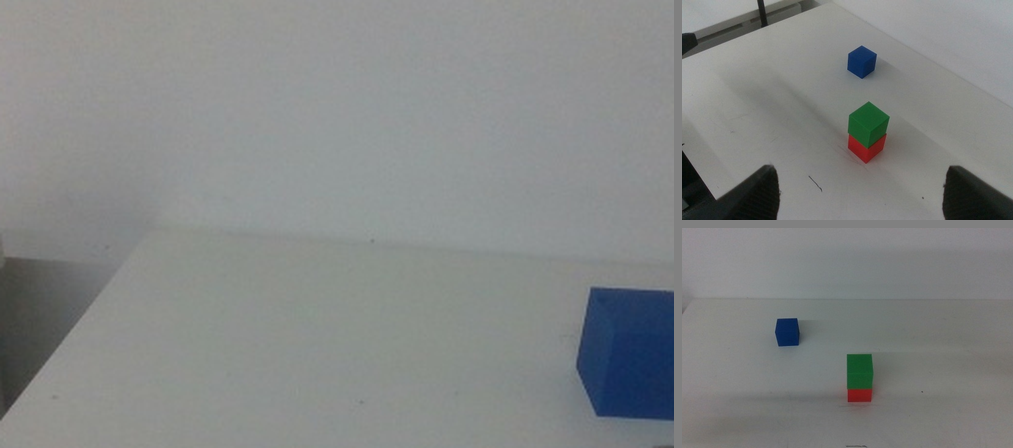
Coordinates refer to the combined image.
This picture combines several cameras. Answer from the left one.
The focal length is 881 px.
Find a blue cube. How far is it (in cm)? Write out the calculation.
Pixel: (643, 353)
Edges: (642, 417), (650, 290)
Span in pixels = √((650 − 642)² + (417 − 290)²) = 127 px
Real span ≈ 6.9 cm
Depth = focal length × real span ÷ span in pixels = 881 × 6.9 ÷ 127 = 47.9 cm
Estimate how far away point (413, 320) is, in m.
0.56
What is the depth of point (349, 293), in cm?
59.4
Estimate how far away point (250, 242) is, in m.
0.67
